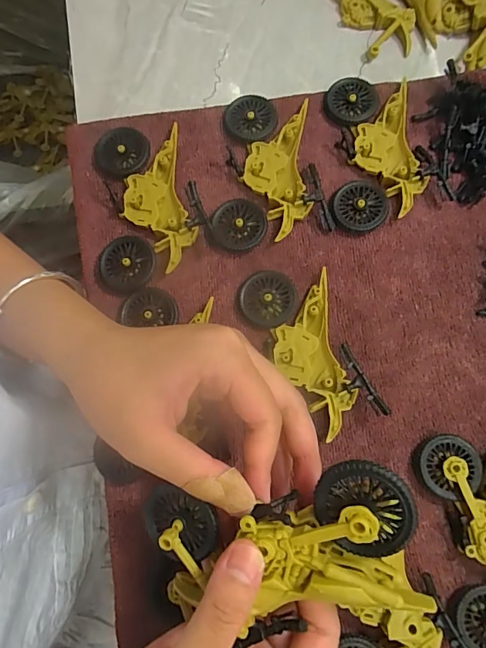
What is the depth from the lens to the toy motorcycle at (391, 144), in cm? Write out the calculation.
Opposite edges: (403, 80), (452, 198)
True size across the view ≈ 9.0 cm
Size in pixels = √((452 - 403)² + (198 - 80)²) = 128 px
Focal length ≈ 430 px
Depth = focal length × true size / size in pixels = 430 × 9.0 / 128 = 30.2 cm
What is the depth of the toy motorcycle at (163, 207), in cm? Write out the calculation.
Opposite edges: (175, 122), (166, 273)
True size across the view ≈ 10.4 cm
Size in pixels = √((175 - 166)² + (273 - 122)²) = 151 px
Depth = focal length × true size / size in pixels = 430 × 10.4 / 151 = 29.6 cm
